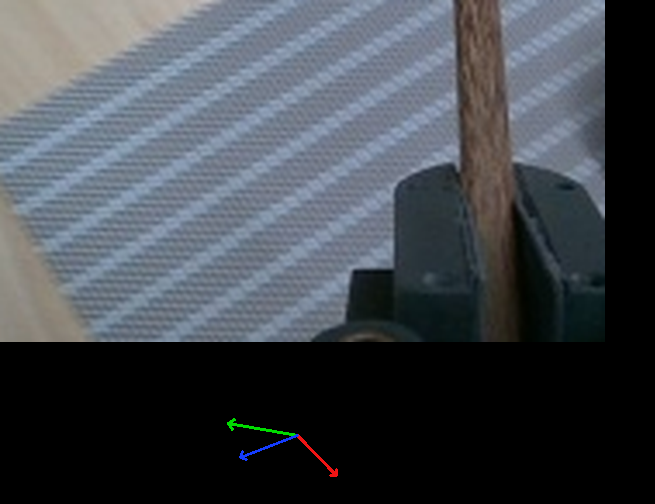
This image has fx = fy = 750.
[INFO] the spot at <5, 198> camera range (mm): 214
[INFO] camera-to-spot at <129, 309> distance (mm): 204
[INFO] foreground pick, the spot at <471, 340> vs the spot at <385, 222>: spot at <471, 340>
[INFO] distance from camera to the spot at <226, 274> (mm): 204
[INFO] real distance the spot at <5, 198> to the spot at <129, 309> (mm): 46
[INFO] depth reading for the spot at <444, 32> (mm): 219
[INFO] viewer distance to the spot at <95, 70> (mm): 223
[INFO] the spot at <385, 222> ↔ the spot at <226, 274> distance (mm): 45
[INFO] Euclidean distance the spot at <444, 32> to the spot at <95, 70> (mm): 100
